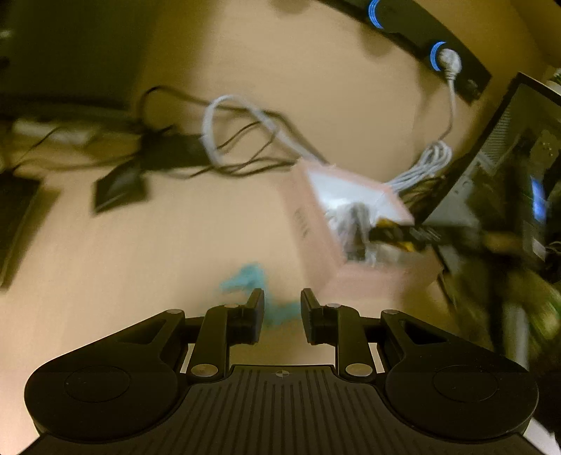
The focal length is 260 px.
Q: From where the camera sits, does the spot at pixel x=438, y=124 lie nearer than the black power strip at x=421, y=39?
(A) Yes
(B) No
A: (B)
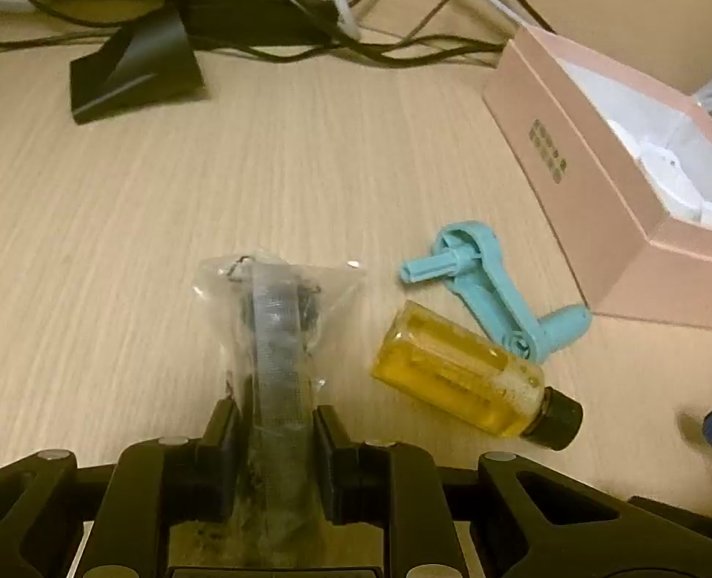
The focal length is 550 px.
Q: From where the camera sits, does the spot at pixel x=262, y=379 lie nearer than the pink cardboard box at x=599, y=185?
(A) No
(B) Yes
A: (B)
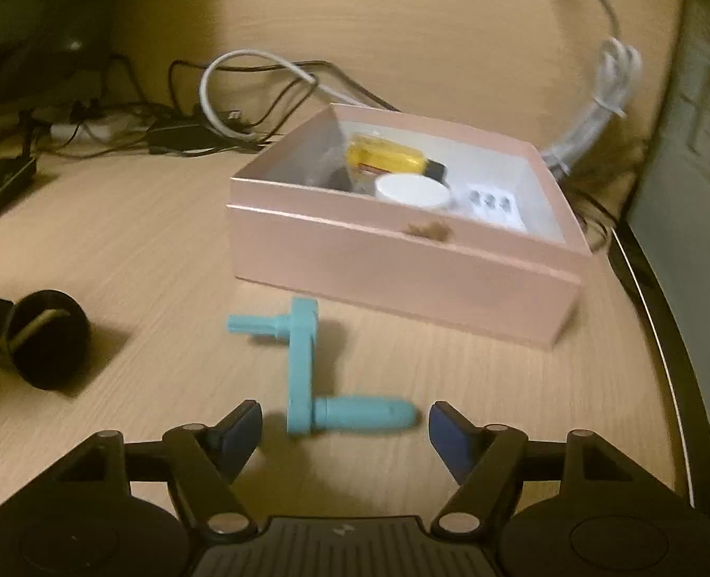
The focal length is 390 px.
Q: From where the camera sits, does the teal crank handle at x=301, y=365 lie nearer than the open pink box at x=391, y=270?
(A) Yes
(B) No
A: (A)
